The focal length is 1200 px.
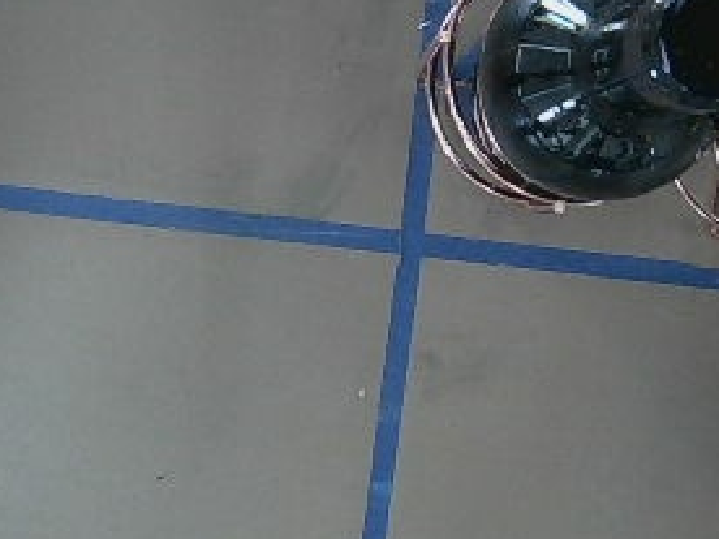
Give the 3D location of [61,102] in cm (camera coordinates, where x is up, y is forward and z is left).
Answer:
(6.7, 49.3, 12.0)

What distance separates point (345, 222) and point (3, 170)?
0.140 m

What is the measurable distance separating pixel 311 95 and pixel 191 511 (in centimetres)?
18.0

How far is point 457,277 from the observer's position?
1.636 ft

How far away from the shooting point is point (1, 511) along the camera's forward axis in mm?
502

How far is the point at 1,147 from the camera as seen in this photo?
493 millimetres

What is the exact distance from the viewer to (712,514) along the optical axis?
0.506 meters

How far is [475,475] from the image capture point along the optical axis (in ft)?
1.653

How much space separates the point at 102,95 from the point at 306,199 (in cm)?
9.2

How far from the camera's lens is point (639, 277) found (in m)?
0.500

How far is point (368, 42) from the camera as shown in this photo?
493 millimetres

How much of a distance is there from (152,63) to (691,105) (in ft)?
0.953

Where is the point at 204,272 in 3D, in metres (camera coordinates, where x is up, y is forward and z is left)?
(-0.001, 0.497, 0.064)

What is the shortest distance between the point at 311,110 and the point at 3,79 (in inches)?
4.88

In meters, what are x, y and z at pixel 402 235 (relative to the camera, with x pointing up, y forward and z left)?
(0.014, 0.497, -0.018)

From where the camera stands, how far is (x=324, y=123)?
49.4 cm

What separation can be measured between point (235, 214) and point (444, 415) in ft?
0.394

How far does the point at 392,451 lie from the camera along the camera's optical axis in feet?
1.650
